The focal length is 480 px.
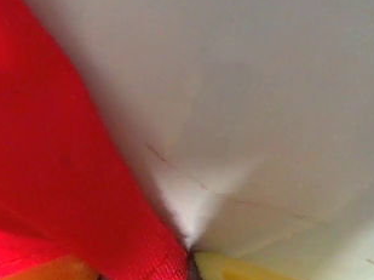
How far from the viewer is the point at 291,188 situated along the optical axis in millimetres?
72

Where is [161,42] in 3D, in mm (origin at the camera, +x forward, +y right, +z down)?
(55, -3, -11)

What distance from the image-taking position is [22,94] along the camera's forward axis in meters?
0.06

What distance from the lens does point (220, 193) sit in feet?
0.25

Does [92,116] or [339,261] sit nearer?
[92,116]

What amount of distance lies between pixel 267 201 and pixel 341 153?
0.02m

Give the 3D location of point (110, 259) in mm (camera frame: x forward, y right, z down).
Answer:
(80, -13, 20)

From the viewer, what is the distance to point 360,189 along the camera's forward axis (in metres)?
0.07

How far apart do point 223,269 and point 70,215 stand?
0.03 meters

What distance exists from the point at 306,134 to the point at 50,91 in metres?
0.03

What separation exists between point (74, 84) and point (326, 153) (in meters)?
0.03

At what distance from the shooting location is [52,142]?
0.215ft

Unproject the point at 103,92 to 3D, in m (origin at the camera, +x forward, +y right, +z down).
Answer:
(0.062, -0.011, -0.006)

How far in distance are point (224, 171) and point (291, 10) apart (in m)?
0.03

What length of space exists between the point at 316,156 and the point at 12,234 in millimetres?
54

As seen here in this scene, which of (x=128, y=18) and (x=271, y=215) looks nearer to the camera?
(x=128, y=18)

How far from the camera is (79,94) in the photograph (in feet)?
0.20

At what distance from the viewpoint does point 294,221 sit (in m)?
0.08

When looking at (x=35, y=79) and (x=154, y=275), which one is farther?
(x=154, y=275)

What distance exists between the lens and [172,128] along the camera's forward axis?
6.6 cm

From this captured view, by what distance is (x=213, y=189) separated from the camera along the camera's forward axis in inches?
2.96
